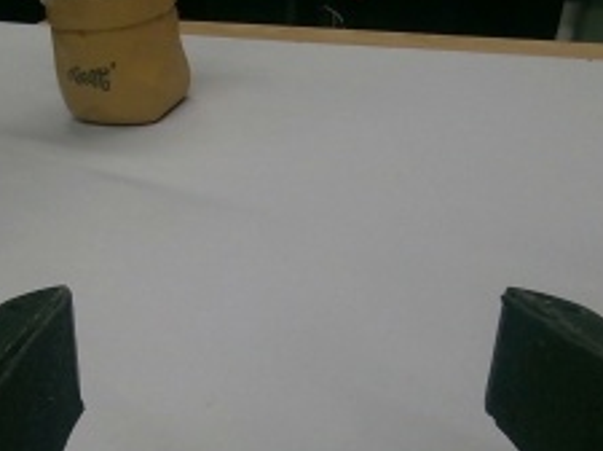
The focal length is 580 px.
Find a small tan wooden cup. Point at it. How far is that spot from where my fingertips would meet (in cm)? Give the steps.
Where the fingertips would meet: at (283, 342), depth ≈ 11.2 cm
Small tan wooden cup: at (119, 55), depth ≈ 33.5 cm
Ahead = object depth - fingertip depth = 33.5 - 11.2 = 22.3 cm
Right of the fingertips ≈ -7.7 cm
Down from the fingertips ≈ -15.2 cm
Straight-line distance = sqrt(ahead^2 + right^2 + down^2) = sqrt(22.3^2 + (-7.7)^2 + (-15.2)^2) = 28.1 cm
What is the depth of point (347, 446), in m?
0.166
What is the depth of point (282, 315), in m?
0.212
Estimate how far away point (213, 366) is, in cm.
19.7
